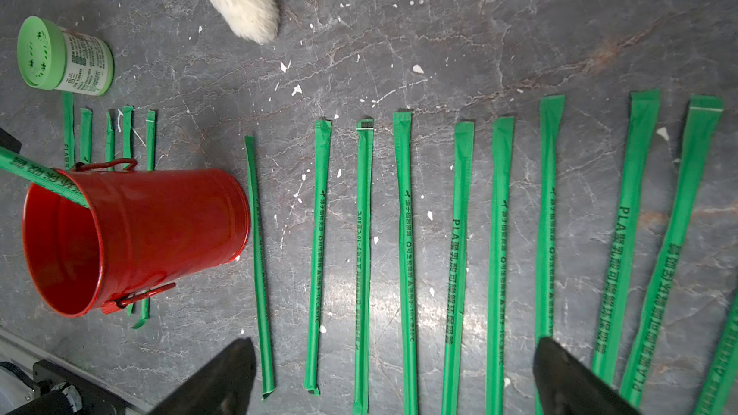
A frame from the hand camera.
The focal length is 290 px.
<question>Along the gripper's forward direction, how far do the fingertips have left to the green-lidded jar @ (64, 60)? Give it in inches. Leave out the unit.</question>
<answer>10.2</answer>
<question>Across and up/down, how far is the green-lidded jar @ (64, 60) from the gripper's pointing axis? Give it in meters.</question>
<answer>0.349 to the left / 0.064 up</answer>
